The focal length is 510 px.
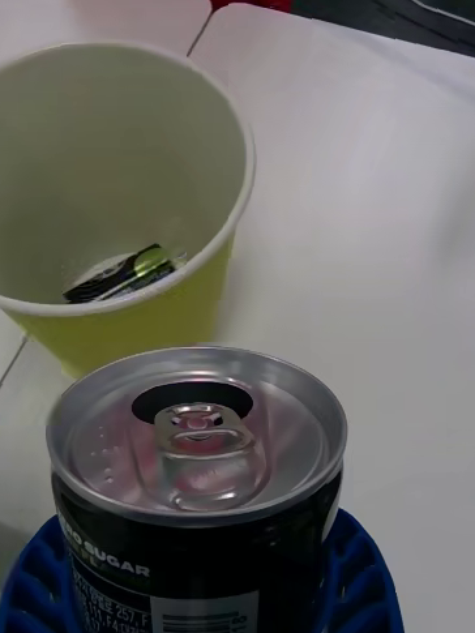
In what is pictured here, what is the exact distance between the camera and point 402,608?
40.7 centimetres

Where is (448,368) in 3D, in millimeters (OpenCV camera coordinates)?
(200, 50, 498)

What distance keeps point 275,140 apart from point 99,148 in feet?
0.874

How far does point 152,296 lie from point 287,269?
283 millimetres

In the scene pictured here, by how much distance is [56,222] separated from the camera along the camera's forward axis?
1.464 ft

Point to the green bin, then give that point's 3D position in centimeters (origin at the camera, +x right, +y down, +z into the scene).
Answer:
[129,316], at (-6.1, 0.0, 28.6)

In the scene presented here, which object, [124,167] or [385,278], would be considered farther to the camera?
[385,278]

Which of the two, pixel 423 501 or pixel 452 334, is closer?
pixel 423 501

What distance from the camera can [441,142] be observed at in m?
0.617

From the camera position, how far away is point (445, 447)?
1.526ft

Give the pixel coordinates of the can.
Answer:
[196,474]

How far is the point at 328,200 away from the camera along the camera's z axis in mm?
578

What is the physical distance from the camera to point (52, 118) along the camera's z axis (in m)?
0.376

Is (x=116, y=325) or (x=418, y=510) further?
(x=418, y=510)

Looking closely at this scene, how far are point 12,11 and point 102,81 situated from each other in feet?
1.554

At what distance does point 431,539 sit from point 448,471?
6.1 centimetres

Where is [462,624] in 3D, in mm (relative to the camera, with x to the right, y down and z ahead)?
(180, 246, 404)

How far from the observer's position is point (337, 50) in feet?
2.230

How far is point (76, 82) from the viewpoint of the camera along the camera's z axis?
1.186ft
